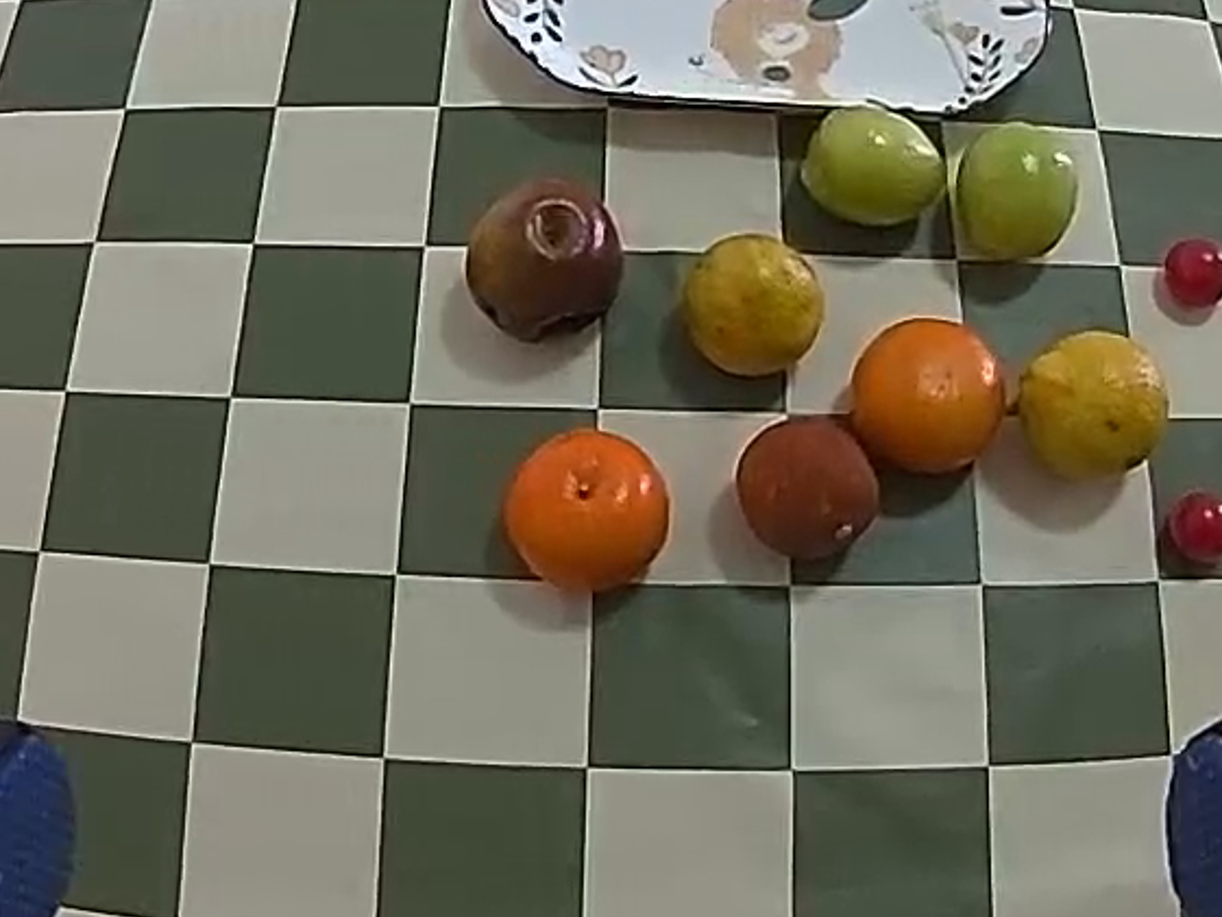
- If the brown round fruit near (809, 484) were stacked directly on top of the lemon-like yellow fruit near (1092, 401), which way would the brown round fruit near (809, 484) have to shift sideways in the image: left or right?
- Right
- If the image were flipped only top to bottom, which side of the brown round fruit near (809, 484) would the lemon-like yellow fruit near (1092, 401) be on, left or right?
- Right
